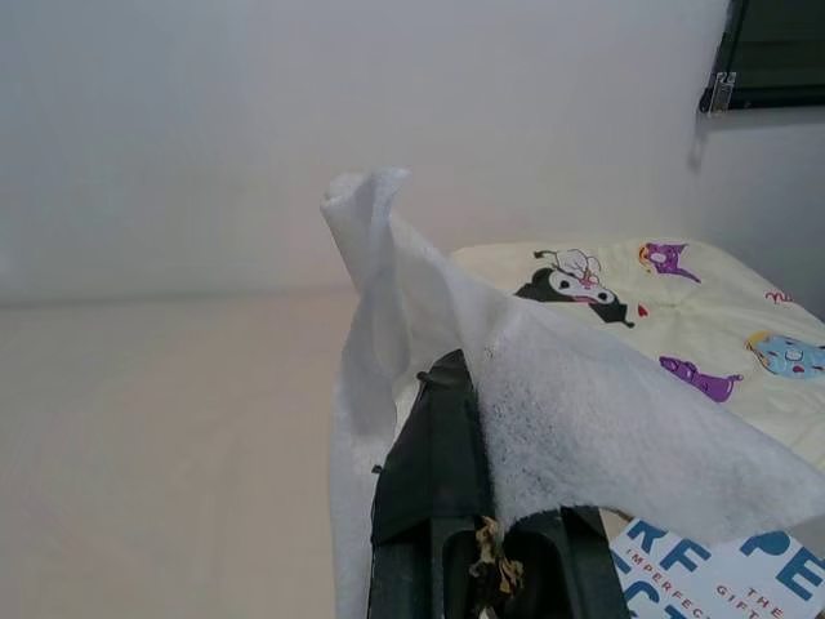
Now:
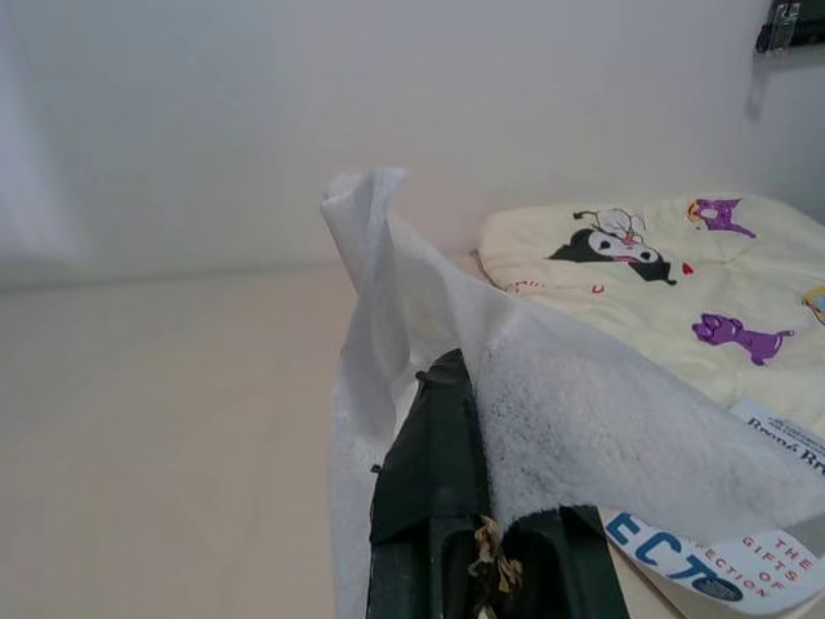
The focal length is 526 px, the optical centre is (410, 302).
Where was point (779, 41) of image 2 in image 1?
[719, 104]
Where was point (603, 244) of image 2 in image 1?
[563, 284]
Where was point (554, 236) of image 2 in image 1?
[517, 274]
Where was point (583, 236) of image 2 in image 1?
[543, 275]
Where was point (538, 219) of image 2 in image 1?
[499, 257]
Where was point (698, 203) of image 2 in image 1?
[647, 246]
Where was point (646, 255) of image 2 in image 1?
[603, 297]
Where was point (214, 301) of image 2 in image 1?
[164, 330]
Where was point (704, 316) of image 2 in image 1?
[662, 359]
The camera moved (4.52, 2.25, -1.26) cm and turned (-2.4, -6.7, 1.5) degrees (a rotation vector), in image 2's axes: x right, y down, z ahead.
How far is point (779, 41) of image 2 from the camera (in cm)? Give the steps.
Same point in image 1: (719, 104)
Lens distortion: small
Corrected for the turn = (719, 104) rotated by (2.4, 6.7, -1.5) degrees = (809, 51)
Disparity in x = 809 − 779 = 30 px
Pixels from centre = 809 − 410 = 399 px
Depth = (focal length × move right − pixels from centre × move ahead) / disparity = (526 × 4.52 − 399 × (-1.26)) / 30 = (2377.52 − (-502.74)) / 30 = 2880.26 / 30 = 96.0 cm
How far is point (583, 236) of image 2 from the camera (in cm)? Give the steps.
Same point in image 1: (543, 275)
Lens distortion: small
Corrected for the turn = (543, 275) rotated by (2.4, 6.7, -1.5) degrees = (610, 247)
Disparity in x = 610 − 583 = 27 px
Pixels from centre = 610 − 410 = 200 px
Depth = (focal length × move right − pixels from centre × move ahead) / disparity = (526 × 4.52 − 200 × (-1.26)) / 27 = (2377.52 − (-252)) / 27 = 2629.52 / 27 = 97.4 cm
